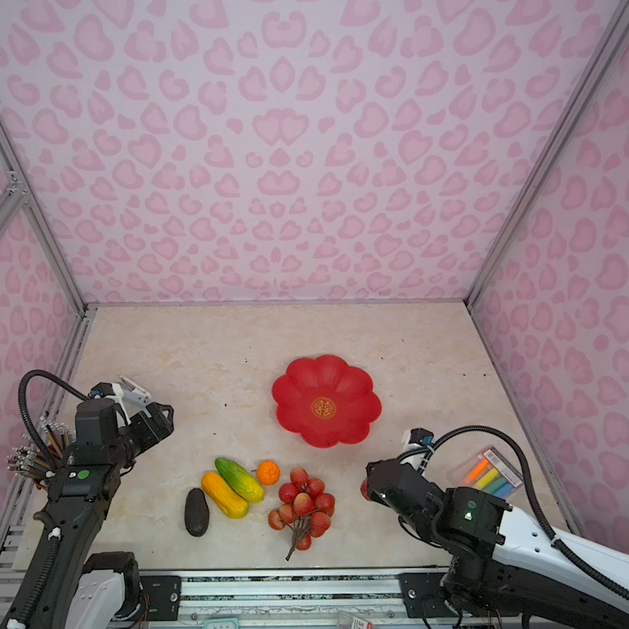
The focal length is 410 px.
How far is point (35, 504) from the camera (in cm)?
86.7
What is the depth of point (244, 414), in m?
1.000
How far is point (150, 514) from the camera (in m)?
0.847
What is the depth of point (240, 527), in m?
0.831
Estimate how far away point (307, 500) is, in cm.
77.5
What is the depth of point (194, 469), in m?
0.918
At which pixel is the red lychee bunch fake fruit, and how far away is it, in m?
(305, 508), 0.766 m
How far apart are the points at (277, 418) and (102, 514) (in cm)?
46.3
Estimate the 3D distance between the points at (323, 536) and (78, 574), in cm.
48.4
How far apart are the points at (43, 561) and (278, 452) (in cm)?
54.9
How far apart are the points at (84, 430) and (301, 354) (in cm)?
63.6
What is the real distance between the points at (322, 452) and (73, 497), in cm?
55.5
